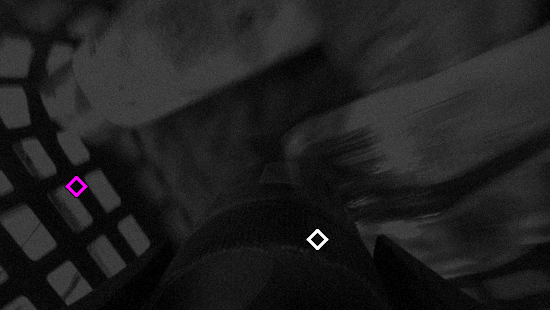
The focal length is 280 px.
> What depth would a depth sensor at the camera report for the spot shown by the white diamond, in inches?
2.7
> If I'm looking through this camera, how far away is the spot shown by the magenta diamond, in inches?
6.3
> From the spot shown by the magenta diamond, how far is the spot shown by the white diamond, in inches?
6.1
